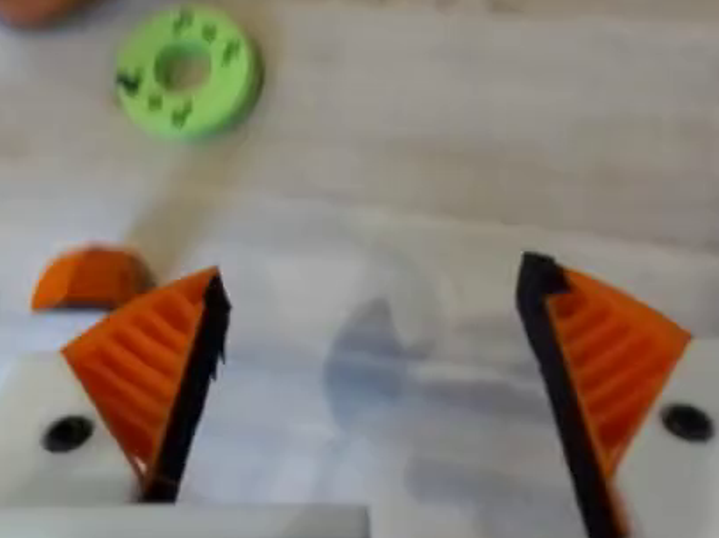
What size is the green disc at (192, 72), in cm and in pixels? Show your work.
Real size ≈ 8.9 cm
Edges: (119, 72), (259, 72)
Size in the image = 259 - 119 = 140 px
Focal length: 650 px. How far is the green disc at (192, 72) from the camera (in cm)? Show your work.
Depth = focal length · real size / size in the image = 650 · 8.9 / 140 = 41.3 cm
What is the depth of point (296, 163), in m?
0.405
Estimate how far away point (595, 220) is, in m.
0.376
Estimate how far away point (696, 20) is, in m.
0.389
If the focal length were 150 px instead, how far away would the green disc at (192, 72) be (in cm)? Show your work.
Depth = focal length · real size / size in the image = 150 · 8.9 / 140 = 9.5 cm
